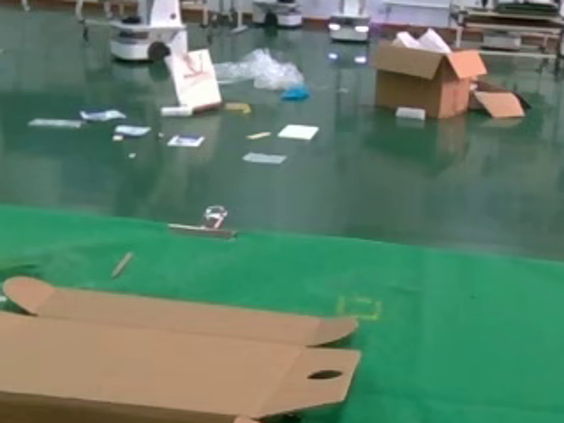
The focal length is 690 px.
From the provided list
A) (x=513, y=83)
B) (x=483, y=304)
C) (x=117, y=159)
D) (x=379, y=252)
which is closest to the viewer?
(x=483, y=304)

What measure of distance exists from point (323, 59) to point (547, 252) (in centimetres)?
310.5

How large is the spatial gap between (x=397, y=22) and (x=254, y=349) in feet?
18.544

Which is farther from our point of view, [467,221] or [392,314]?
[467,221]

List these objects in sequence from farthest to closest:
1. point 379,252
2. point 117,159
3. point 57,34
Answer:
point 57,34 → point 117,159 → point 379,252

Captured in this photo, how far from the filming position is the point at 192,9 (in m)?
5.977

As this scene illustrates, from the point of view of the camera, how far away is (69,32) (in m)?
5.685

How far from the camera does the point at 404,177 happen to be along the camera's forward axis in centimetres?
316.3

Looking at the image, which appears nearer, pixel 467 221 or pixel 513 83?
pixel 467 221

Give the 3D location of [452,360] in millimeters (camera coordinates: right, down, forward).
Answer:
(135, 118, 531)

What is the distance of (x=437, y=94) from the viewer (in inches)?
155.44

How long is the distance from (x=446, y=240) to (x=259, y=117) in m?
1.712

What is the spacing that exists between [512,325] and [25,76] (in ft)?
14.528

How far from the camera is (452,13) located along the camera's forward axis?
18.224 feet

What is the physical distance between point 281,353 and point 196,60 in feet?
11.838

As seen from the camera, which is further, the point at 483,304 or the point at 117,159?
the point at 117,159

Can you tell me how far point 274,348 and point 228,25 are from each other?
571.5 cm

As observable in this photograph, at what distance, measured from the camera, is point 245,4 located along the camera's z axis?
19.847 feet

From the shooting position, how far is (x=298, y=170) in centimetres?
322.3

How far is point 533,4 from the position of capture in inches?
202.48

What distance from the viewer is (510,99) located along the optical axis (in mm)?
4145

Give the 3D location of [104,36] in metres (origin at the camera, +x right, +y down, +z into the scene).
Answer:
(-1.328, -1.334, 5.591)

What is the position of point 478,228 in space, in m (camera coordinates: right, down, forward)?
(0.773, 0.065, 2.648)
